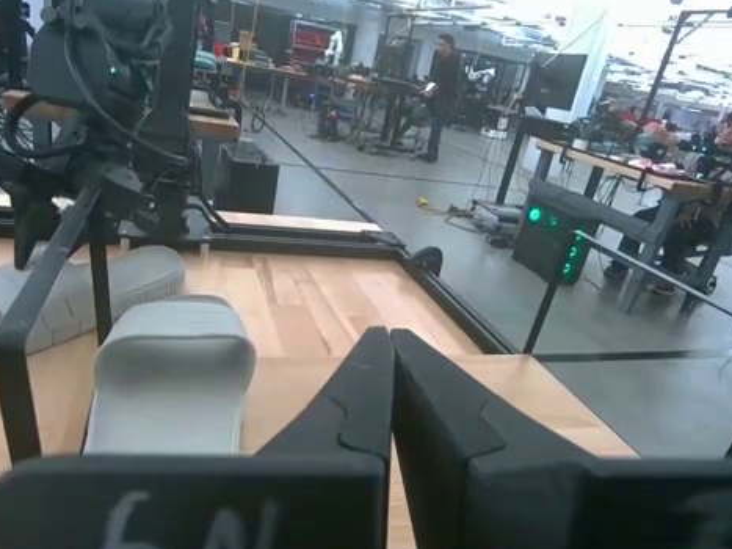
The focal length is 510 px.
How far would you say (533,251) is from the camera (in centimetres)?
337.0

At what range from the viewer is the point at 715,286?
12.072 feet

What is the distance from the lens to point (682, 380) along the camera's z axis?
241.5 cm

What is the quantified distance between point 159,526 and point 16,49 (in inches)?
82.91

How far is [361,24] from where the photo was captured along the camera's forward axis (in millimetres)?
4326

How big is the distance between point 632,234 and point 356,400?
3.371 metres

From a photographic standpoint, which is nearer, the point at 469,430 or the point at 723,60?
the point at 469,430

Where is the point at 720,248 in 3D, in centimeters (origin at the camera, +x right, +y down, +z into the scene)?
(213.2, -15.7, 316.3)

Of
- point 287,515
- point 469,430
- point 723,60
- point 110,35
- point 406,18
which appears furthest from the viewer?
point 406,18

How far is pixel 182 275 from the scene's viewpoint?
0.575 meters

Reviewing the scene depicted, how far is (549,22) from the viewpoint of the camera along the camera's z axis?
4.087 meters

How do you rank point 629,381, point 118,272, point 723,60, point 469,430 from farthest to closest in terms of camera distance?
point 723,60, point 629,381, point 118,272, point 469,430

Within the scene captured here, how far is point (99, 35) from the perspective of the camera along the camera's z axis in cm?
38.8

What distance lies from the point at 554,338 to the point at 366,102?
9.508 feet

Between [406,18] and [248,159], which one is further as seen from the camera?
[406,18]

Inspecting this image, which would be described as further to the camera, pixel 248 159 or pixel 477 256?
pixel 477 256

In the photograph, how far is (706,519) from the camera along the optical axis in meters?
0.036

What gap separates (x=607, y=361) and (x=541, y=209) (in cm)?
126.4

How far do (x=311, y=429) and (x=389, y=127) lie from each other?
475.9 centimetres

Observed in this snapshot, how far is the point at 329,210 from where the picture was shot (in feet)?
11.358

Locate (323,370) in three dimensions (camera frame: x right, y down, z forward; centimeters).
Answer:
(-3.6, 8.1, 42.7)

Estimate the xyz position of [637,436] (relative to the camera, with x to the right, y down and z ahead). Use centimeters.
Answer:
(99.2, 59.5, 191.4)
